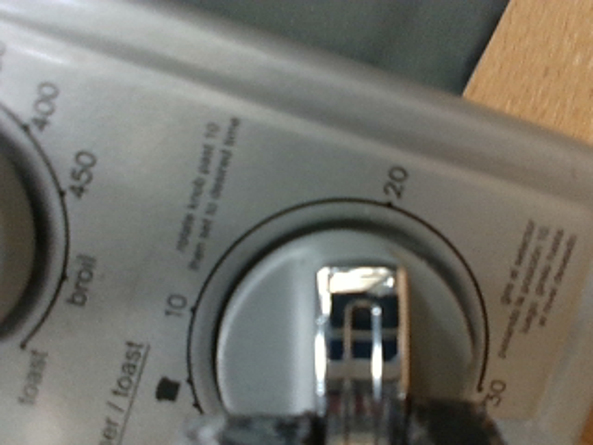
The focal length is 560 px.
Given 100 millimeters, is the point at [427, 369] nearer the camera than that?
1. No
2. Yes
2
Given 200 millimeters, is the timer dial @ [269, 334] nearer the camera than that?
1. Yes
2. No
1
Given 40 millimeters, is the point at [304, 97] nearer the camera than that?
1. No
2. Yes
1
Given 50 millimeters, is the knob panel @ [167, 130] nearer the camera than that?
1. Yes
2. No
2
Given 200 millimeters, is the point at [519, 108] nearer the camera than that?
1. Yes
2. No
2
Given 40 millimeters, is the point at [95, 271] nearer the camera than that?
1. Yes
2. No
2
